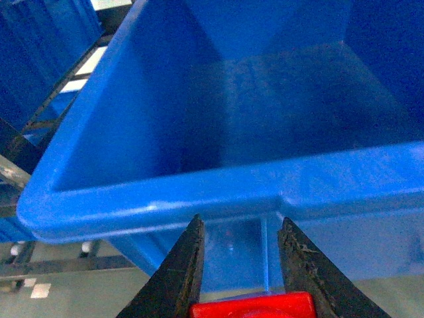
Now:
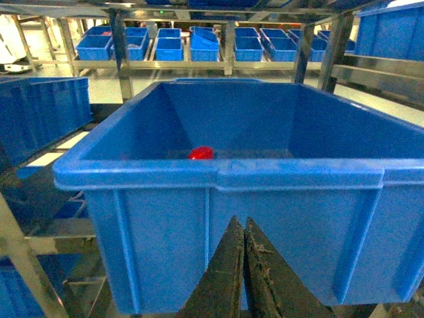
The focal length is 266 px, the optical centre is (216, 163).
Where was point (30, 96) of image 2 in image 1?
[21, 20]
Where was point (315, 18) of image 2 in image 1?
out of view
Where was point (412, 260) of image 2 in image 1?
out of view
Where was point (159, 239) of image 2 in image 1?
hidden
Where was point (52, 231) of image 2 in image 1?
hidden
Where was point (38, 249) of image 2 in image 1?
hidden
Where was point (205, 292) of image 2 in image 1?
on the gripper
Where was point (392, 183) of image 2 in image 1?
out of view
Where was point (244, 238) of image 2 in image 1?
on the gripper
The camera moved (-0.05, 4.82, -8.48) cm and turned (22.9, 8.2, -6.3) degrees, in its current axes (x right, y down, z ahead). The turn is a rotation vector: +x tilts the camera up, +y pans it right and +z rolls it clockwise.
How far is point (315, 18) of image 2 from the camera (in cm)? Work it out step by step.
Match in image 1: out of view, so can't triangulate
Depth ≈ 83.4 cm
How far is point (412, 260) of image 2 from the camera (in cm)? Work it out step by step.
Match in image 1: out of view, so can't triangulate
Depth ≈ 25.2 cm
